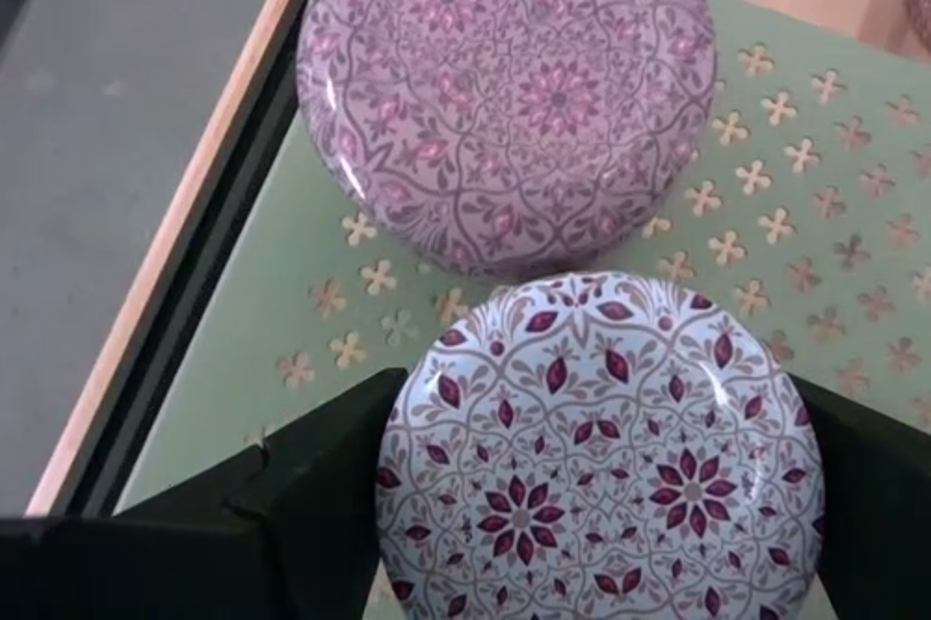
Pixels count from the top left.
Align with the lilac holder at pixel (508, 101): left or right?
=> Left.
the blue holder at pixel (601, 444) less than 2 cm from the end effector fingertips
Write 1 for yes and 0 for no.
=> 0
